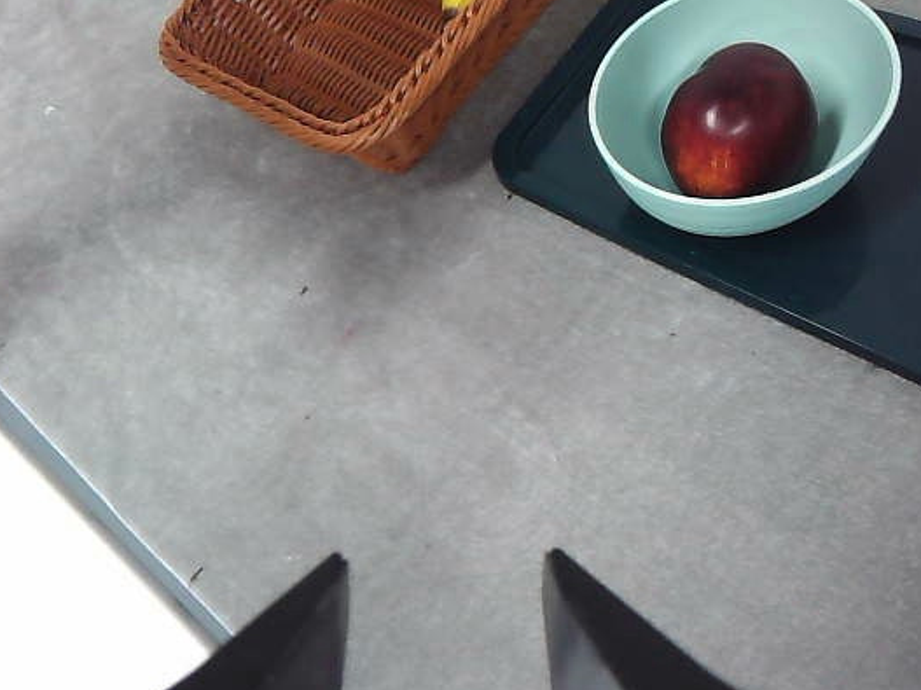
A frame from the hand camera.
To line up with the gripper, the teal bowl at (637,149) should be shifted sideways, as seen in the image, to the left.
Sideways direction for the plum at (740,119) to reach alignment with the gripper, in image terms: left.
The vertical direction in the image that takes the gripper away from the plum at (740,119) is down.
